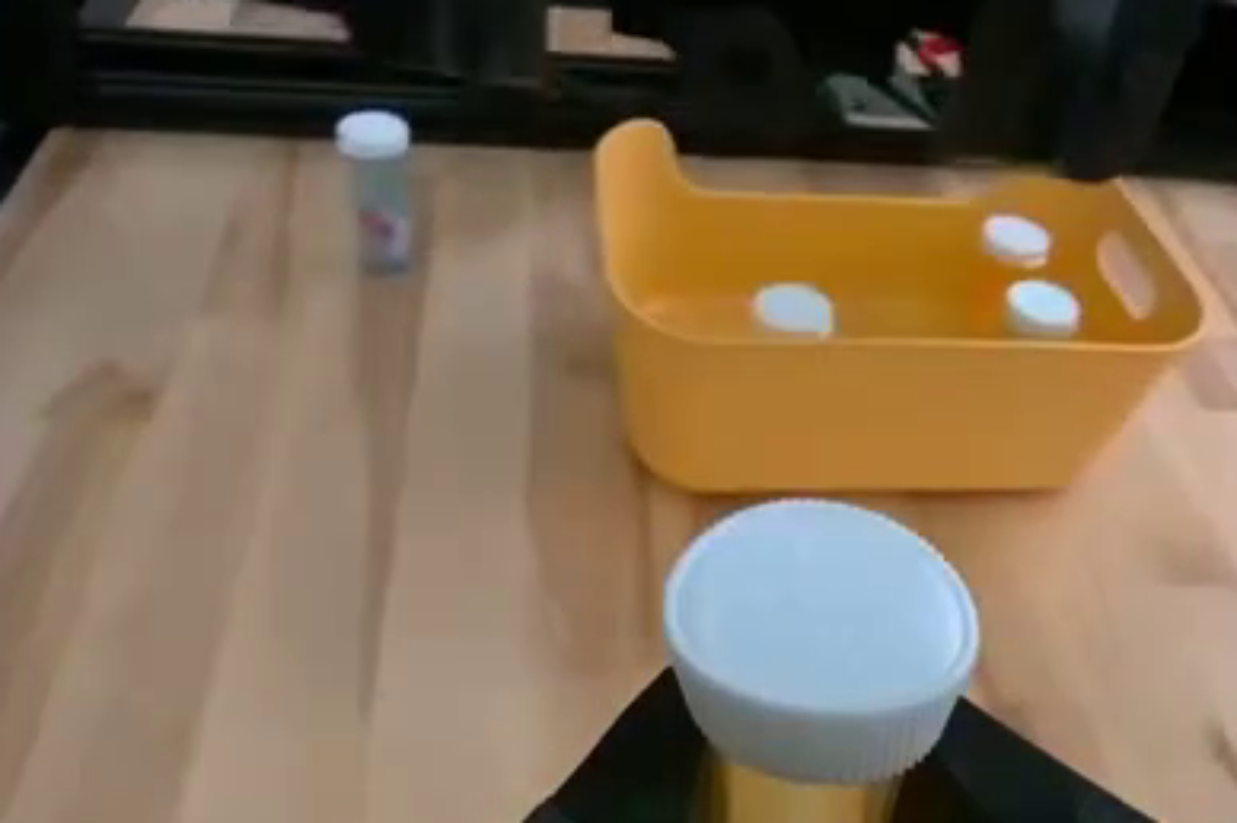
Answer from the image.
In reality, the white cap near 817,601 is 0.9 in wide.
